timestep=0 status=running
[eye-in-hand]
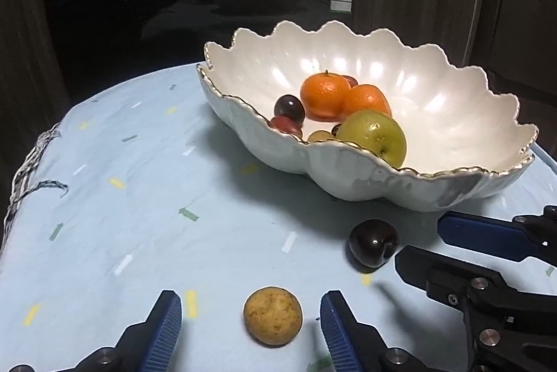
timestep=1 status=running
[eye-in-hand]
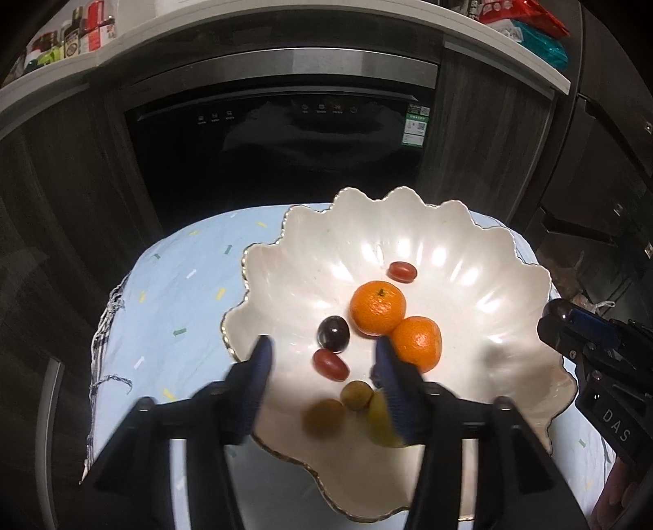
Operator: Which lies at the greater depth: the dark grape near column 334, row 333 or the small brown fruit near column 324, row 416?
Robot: the dark grape
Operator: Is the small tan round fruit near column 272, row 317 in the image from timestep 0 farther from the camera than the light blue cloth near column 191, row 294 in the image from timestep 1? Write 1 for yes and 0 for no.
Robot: 0
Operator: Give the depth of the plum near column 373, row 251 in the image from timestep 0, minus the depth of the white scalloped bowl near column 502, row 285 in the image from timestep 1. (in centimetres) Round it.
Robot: -6 cm
